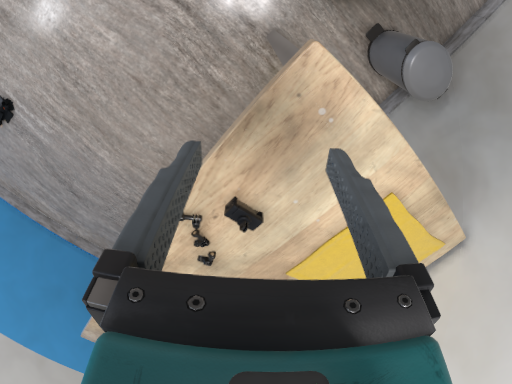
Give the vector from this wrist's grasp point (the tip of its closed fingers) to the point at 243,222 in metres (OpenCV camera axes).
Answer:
(-0.028, 0.077, 0.294)

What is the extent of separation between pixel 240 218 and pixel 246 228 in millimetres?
21

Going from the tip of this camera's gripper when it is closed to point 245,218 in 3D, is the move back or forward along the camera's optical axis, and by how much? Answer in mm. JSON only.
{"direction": "forward", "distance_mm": 295}

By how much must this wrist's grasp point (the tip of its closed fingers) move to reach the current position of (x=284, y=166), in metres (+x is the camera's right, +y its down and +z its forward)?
(0.042, -0.019, 0.272)

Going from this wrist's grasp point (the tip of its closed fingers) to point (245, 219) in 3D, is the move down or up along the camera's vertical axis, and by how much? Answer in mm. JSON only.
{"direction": "down", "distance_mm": 72}

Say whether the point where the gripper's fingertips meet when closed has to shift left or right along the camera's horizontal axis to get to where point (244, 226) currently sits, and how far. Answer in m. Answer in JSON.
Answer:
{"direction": "left", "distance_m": 0.026}

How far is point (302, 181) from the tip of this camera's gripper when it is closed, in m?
0.302

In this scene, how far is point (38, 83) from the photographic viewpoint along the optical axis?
1.067 meters

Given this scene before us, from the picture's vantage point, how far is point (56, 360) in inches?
45.00

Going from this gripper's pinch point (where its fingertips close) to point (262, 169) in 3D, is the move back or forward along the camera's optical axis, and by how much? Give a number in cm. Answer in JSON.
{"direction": "forward", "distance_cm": 27.5}

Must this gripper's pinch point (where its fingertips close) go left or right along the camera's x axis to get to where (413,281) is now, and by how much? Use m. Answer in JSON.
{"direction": "right", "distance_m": 0.038}

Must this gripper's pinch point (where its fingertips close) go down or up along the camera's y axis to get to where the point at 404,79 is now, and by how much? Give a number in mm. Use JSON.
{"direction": "up", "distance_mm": 396}

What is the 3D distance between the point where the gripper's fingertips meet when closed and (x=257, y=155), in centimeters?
26.0

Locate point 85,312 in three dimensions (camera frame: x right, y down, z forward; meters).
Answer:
(-1.261, 0.891, 1.527)

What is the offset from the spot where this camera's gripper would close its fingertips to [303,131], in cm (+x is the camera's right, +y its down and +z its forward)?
(6.8, -7.1, 23.1)

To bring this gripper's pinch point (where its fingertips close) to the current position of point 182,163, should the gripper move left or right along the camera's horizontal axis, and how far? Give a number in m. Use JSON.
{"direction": "left", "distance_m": 0.044}

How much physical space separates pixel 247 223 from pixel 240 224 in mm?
14

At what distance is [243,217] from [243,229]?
0.073 feet

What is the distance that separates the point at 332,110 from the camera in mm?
375

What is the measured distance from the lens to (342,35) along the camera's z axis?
1028 millimetres
